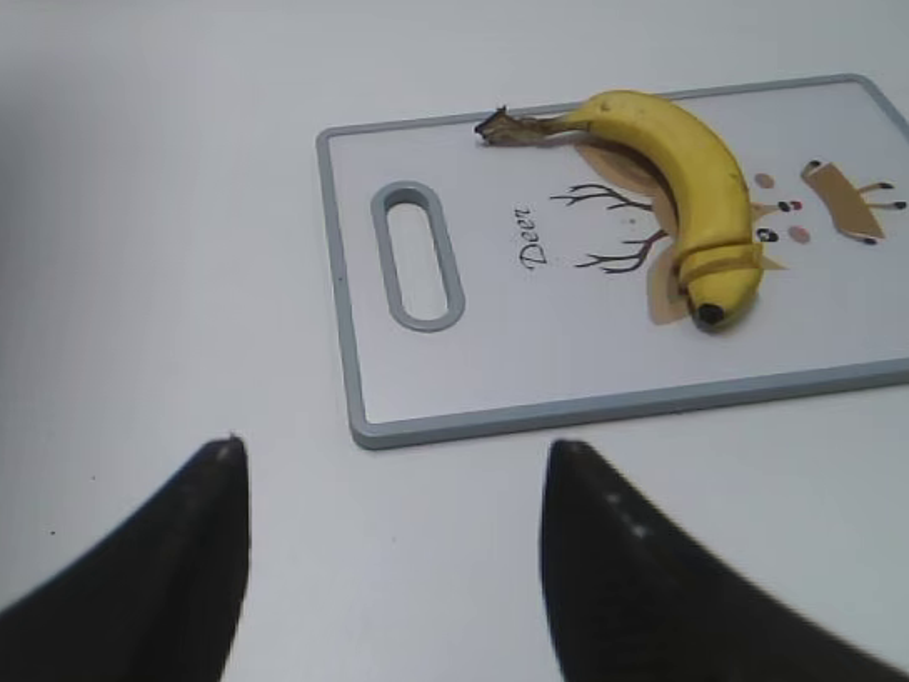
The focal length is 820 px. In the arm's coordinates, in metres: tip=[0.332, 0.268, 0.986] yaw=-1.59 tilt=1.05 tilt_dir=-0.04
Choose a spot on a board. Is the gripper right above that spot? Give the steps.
Board: pixel (511, 359)
Going straight down, the gripper lands: below the image
Gap right in the image ≈ 0.070 m
Gap up in the image ≈ 0.179 m
Image right, in the arm's axes = (cos(yaw), sin(yaw)) = (cos(-1.59), sin(-1.59)) = (-0.019, -1.000)
Image up, in the arm's axes = (-sin(yaw), cos(yaw)) = (1.000, -0.019)
Move = gap right · image right + gap up · image up = 0.070 · (-0.019, -1.000) + 0.179 · (1.000, -0.019) = (0.178, -0.073) m
Goal = tip + move = (0.332, 0.268) + (0.178, -0.073) = (0.510, 0.195) m
Distance to move = √(0.178² + (-0.073)²) = 0.192 m
Lined up (within 0.02 m)? 0.192 ≥ 0.02, so no
